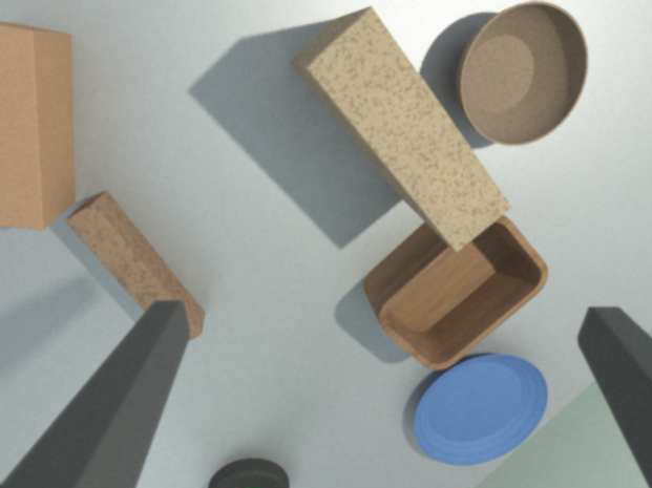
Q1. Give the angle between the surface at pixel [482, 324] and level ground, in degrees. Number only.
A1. 89

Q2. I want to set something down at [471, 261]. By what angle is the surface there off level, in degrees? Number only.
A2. 0

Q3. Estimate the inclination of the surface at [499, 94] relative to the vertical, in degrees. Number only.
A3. 90

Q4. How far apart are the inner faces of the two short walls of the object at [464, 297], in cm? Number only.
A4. 12.5

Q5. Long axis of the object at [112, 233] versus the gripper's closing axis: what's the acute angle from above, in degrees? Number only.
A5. 62

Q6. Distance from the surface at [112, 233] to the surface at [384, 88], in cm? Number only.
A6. 22.5

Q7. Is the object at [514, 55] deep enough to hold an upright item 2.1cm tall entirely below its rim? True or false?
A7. true

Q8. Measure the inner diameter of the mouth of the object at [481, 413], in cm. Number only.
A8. 15.2

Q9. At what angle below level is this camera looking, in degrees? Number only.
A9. 66

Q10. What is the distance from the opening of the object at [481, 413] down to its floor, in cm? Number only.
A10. 1.6

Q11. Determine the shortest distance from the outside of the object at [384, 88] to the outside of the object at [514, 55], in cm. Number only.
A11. 2.7

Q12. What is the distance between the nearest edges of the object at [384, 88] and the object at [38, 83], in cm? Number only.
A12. 15.0

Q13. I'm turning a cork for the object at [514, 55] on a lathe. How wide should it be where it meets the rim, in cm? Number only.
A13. 9.6

